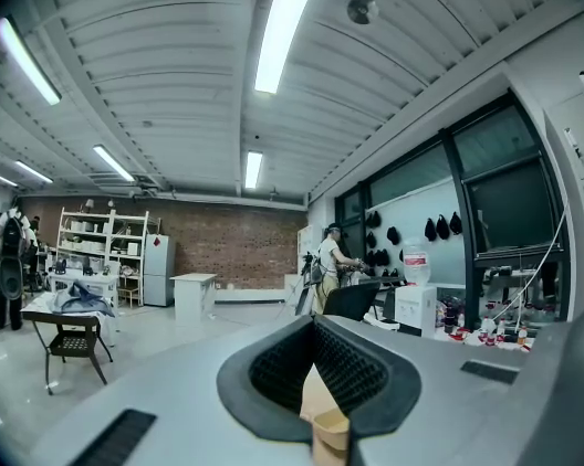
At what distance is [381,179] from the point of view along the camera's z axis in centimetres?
334.8

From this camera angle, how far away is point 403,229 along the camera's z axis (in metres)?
2.59

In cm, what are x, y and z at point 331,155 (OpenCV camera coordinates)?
(84.8, -176.1, 348.3)

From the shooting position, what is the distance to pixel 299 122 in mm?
2580

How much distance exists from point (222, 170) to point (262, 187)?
4.567 feet

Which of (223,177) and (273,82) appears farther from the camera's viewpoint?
(223,177)

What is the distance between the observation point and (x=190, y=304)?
10.780ft

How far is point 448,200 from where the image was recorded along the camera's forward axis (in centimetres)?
177.2

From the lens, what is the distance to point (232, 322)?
3.52 meters

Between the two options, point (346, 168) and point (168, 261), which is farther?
point (168, 261)

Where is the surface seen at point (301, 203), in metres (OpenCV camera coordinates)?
(0.350, -1.127, 6.348)

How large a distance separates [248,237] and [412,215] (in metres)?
4.90

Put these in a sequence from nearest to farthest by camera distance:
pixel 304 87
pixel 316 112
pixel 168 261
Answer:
pixel 304 87
pixel 316 112
pixel 168 261

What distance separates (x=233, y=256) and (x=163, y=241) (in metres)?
2.21

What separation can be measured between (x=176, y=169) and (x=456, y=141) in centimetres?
616.9

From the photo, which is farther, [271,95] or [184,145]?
[184,145]

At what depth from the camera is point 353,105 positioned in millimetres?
2095

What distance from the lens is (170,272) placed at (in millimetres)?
4442

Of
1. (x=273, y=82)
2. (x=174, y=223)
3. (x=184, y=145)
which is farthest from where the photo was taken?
(x=174, y=223)

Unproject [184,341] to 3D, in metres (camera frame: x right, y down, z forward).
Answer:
(-1.909, 1.845, 2.374)

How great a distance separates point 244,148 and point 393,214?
131.18 inches

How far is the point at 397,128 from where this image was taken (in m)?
2.15

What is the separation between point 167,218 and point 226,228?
2034 millimetres
